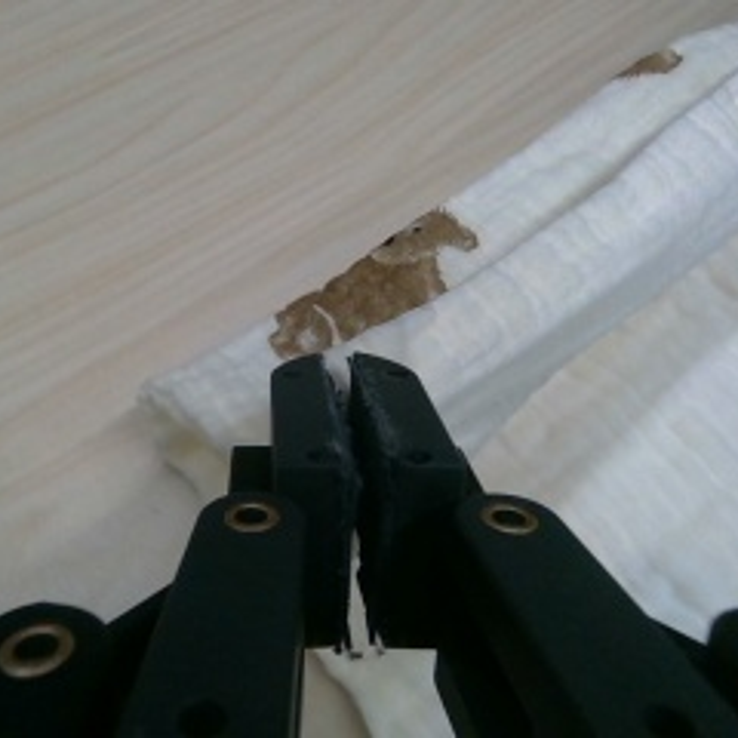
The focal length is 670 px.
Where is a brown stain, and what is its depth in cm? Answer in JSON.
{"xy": [392, 284], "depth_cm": 17.5}
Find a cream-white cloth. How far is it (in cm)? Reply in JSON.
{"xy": [721, 435], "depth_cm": 18.0}
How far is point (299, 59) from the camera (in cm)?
27.5
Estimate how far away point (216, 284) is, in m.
0.213
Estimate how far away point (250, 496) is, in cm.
7.6
